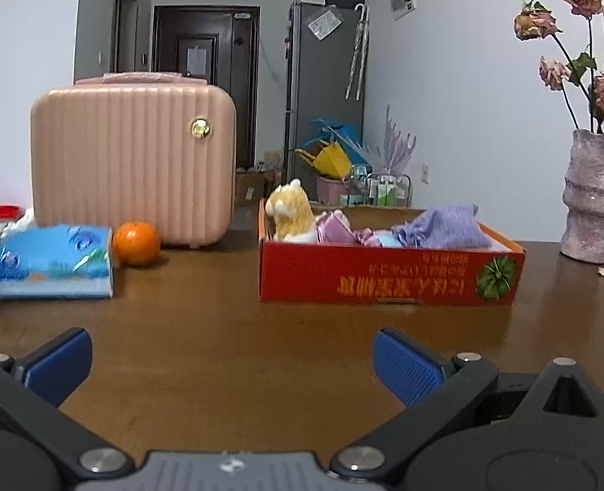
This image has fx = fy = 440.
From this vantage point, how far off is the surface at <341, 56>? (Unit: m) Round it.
3.0 metres.
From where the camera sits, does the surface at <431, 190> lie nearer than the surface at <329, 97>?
Yes.
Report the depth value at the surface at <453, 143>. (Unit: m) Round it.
1.8 metres.
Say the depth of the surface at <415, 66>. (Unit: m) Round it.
2.2 metres.
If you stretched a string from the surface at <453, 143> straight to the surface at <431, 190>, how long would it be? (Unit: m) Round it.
0.3 metres.
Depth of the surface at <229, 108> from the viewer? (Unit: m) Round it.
0.6 metres.
